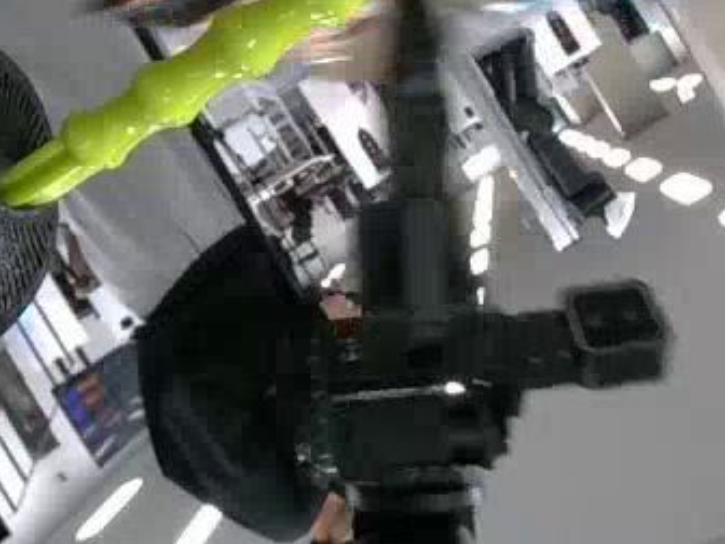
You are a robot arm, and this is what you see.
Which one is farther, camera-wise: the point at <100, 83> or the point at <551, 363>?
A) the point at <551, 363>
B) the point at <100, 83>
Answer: B
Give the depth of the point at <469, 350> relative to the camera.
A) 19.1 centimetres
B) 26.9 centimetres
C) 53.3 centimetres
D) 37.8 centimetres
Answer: D
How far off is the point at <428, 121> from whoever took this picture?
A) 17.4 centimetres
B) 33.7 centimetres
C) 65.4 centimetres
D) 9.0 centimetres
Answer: B
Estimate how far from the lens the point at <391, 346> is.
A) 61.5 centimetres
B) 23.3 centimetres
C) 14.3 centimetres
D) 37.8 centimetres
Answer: D
